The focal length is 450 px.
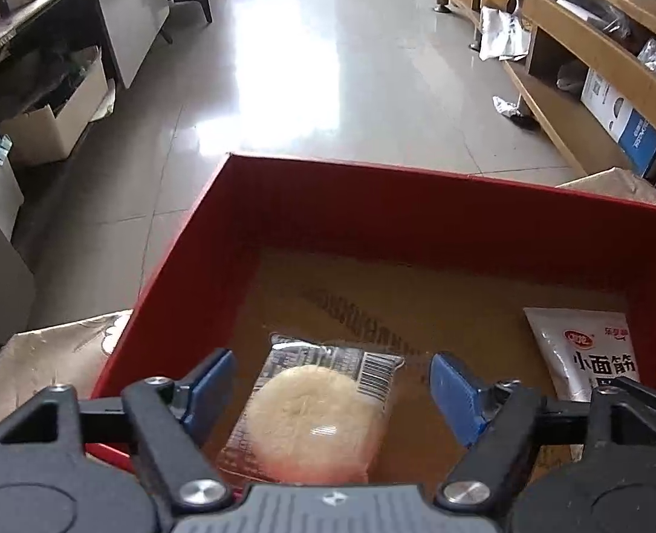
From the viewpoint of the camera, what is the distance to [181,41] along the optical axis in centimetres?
123.9

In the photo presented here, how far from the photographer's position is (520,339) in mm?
232

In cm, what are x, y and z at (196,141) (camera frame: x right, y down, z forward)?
(-26.3, -24.9, 85.2)

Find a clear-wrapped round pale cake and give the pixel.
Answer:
(314, 414)

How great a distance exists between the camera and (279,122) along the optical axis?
2.895ft

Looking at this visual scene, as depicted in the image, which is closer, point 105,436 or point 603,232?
point 105,436

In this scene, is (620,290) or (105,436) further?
(620,290)

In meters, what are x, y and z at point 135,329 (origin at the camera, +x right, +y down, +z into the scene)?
(-0.081, 0.027, 0.177)

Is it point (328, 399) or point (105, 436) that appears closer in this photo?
point (105, 436)

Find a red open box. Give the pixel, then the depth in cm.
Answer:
(450,209), 23.6 cm

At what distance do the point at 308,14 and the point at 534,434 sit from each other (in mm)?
1542

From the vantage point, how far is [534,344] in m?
0.23

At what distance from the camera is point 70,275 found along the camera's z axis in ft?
2.06

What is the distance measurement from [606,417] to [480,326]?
0.17 metres

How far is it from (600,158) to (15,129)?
0.90 metres

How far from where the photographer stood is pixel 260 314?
0.833ft

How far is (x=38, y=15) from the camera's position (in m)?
0.46

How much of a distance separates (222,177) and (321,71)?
90.5cm

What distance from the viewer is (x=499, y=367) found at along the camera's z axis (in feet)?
0.73
